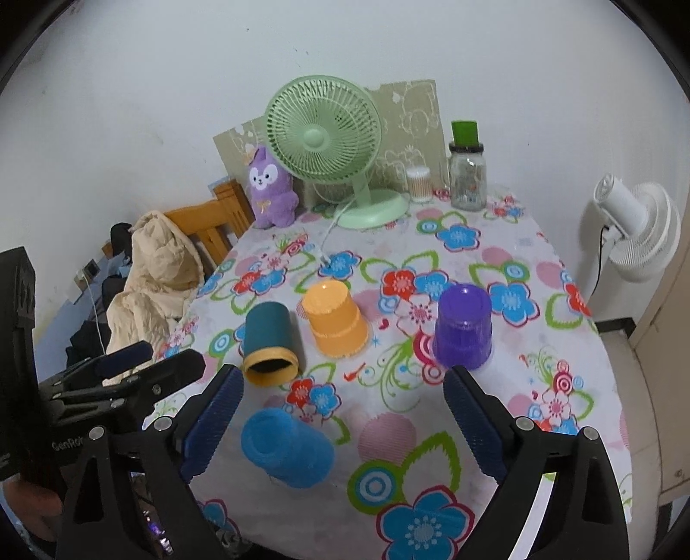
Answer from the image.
**If the camera stays put, does the purple cup at <464, 328> need to go right or left to end up horizontally centred?
(a) right
(b) left**
b

**Compared to the purple cup at <464, 328>, is the blue cup at <287, 448> more to the left or to the right in this photo?
(a) right
(b) left**
b

**Is the orange cup at <337, 321> less wide than 15 cm?
(a) No
(b) Yes**
b

**right or left: where does the purple cup at <464, 328> have to go to get to the orange cup at <337, 321>?
(a) left
(b) right**
a

**In screen terms, is the orange cup at <337, 321> up or down from the blue cup at <287, 448>?
(a) up
(b) down**
a

